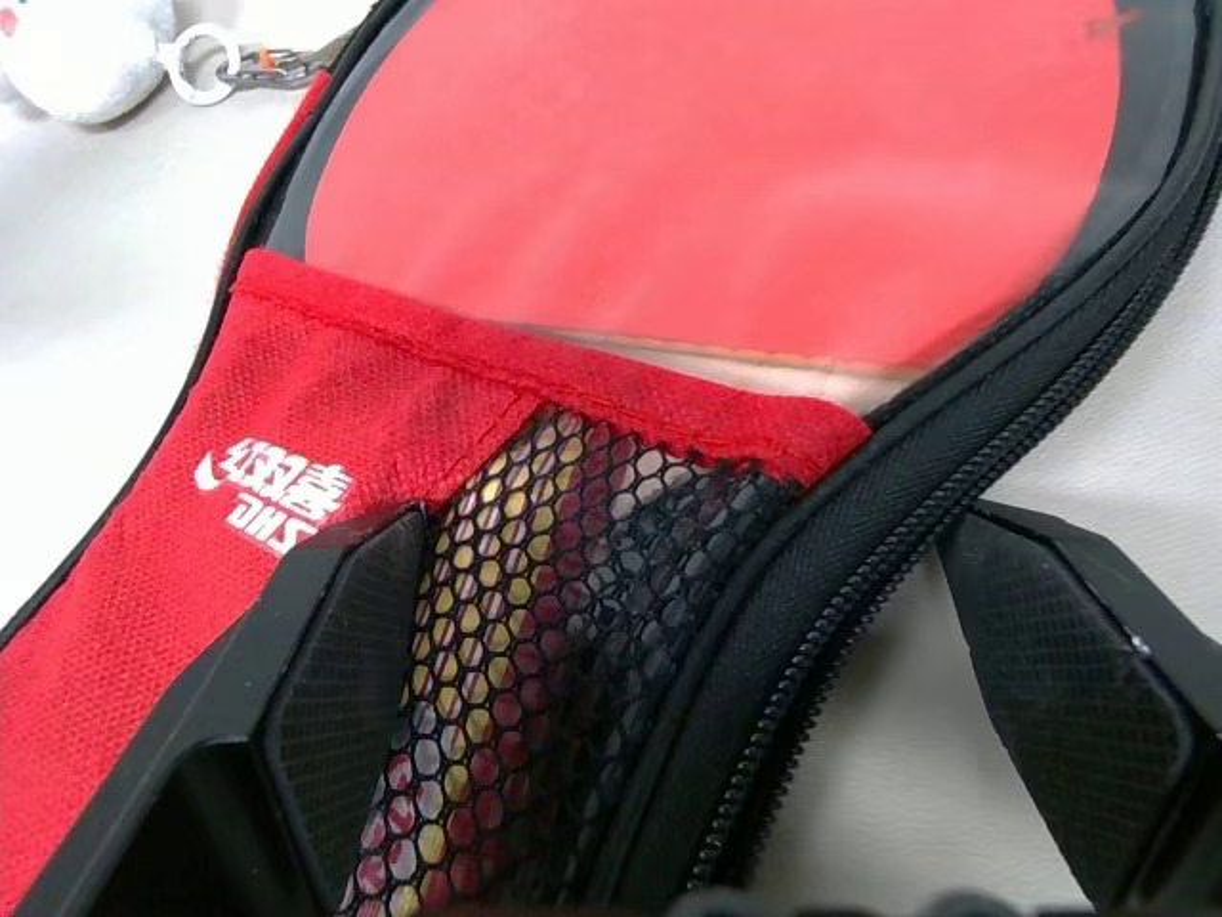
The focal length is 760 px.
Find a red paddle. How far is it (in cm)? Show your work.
Pixel: (726, 170)
Endpoints: (319, 185), (1096, 185)
Apparent size = 1096 - 319 = 777 px
Actual size: about 13.4 cm
Distance from the camera = focal length * actual size / apparent size = 760 * 13.4 / 777 = 13.1 cm
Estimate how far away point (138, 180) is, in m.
0.20
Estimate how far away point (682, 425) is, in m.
0.10
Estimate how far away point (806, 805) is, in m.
0.09
